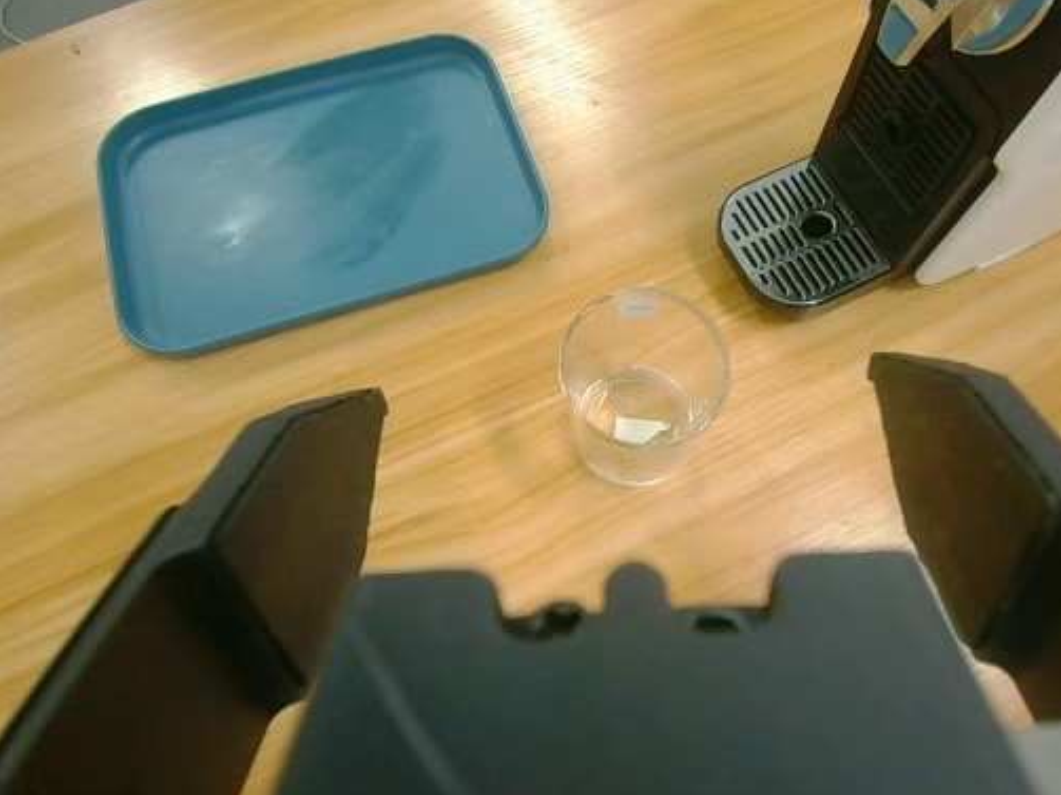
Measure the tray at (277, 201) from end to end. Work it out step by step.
Real size: about 24.1 cm
Opposite edges: (108, 248), (520, 130)
Size in the image = sqrt((520 - 108)^2 + (248 - 130)^2) = 429 px
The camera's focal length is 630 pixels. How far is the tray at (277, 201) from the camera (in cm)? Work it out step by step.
Distance = focal length * real size / size in the image = 630 * 24.1 / 429 = 35.4 cm
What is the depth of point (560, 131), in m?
0.389
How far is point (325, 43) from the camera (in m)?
0.403
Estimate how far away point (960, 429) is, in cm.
9.0
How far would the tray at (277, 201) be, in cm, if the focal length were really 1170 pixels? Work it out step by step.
Distance = focal length * real size / size in the image = 1170 * 24.1 / 429 = 65.7 cm
